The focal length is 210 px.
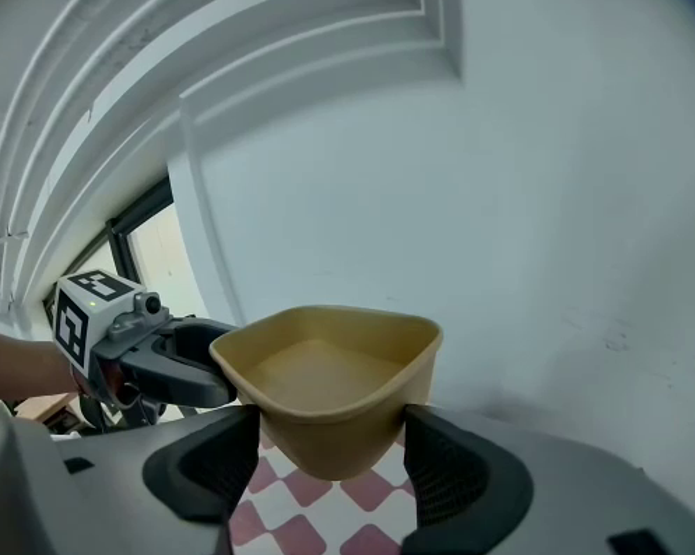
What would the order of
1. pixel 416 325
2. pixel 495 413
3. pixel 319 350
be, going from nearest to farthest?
pixel 416 325 → pixel 319 350 → pixel 495 413

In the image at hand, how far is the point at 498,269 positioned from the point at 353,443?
2.440 feet

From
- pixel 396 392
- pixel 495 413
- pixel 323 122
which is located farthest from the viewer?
pixel 495 413

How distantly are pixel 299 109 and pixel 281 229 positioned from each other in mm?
404

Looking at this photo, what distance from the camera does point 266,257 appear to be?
677 millimetres

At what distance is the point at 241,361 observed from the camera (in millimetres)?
133

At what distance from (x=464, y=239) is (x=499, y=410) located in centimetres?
72.4

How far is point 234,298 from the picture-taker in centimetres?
69.6

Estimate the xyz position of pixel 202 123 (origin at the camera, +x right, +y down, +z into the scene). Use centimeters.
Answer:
(-52.7, -59.5, 61.0)

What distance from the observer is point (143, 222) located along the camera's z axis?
952 millimetres

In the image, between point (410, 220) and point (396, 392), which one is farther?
point (410, 220)

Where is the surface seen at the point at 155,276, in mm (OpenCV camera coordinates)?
(-1176, -39, 1026)

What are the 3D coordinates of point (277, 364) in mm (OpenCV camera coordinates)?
(-50, 62, 139)

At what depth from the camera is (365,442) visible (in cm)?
7.2

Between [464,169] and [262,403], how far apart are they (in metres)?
0.75

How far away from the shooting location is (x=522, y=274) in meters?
0.58

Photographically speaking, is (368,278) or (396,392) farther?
(368,278)

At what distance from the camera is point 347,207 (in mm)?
634

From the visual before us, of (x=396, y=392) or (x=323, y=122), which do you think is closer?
(x=396, y=392)

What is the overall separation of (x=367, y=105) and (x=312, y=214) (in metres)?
0.39

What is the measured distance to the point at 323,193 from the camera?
0.63 m

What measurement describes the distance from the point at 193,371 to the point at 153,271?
55.87 inches

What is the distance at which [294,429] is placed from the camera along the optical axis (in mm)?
67
